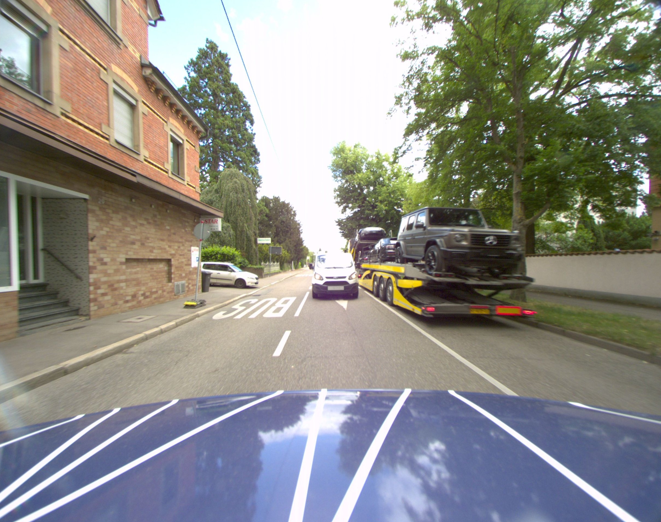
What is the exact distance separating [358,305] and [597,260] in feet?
29.5

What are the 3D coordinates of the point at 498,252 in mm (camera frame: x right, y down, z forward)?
(3131, -156, 4696)

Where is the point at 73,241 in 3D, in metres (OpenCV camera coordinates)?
(-6.23, -0.47, 5.88)

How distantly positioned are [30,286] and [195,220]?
608cm

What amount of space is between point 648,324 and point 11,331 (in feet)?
46.7

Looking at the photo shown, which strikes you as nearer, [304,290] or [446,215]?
[446,215]

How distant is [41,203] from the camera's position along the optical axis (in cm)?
582

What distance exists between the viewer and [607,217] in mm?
14101

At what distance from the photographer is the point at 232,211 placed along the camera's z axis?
68.1 feet

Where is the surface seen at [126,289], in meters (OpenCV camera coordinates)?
(-6.14, 0.85, 7.30)

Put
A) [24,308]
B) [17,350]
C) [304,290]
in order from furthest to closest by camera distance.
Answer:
1. [304,290]
2. [24,308]
3. [17,350]

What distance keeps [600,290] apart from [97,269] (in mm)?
16216

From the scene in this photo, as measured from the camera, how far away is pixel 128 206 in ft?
23.8

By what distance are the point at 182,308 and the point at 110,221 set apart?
314cm

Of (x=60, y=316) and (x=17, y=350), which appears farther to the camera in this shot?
(x=60, y=316)

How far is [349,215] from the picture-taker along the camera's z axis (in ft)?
109

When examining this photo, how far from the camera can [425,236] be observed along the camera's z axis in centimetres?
669

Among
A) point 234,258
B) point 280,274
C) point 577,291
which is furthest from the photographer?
point 280,274

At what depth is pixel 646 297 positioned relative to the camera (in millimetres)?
7991

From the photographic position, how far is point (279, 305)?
31.9 feet

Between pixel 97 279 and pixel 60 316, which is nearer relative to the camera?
pixel 60 316

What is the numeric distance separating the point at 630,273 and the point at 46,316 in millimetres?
16634

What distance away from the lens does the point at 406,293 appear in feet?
22.9
